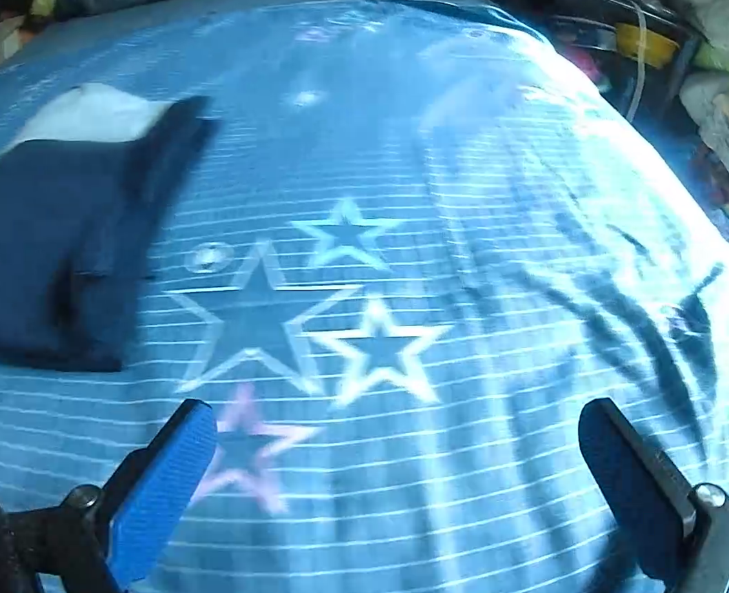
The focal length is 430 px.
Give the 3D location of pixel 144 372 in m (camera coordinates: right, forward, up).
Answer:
(-0.116, 0.199, -0.040)

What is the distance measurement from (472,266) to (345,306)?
0.259 ft

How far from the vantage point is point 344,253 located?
0.25m

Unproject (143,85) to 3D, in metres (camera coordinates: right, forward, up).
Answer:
(-0.286, 0.439, 0.264)

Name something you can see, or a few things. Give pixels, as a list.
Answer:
- garment (35,244)

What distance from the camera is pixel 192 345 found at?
20.9cm

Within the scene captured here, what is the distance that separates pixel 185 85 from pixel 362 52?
22.0 centimetres

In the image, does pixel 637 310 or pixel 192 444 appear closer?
pixel 192 444

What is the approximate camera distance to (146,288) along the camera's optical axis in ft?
0.76

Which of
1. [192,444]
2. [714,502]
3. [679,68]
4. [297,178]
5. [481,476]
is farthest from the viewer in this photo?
[679,68]

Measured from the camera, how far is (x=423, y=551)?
150 mm

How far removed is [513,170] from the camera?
0.30 meters

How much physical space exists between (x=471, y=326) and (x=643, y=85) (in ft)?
4.29

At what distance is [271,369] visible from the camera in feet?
0.67

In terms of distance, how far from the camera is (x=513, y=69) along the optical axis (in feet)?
1.48

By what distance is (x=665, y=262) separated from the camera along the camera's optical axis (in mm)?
247

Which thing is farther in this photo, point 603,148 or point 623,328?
point 603,148

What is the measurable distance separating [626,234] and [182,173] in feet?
1.11
